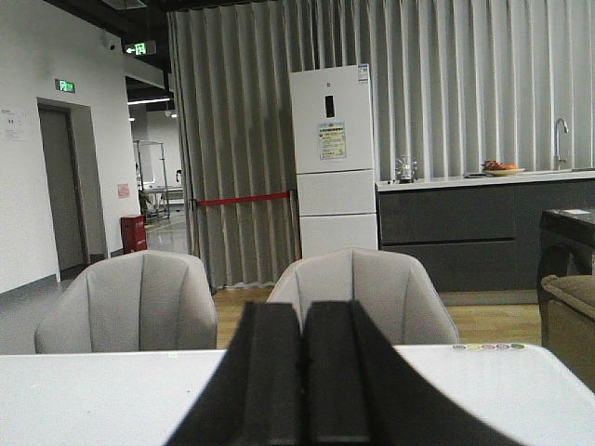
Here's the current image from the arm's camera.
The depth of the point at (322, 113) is 332.8 cm.
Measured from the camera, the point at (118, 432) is 71.6 cm away.
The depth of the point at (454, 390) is 77.4 cm.
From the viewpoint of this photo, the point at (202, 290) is 126.6 cm away.
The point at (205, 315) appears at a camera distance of 120.9 cm.
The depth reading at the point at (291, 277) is 117.3 cm.
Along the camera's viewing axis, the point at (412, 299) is 107.2 cm out.
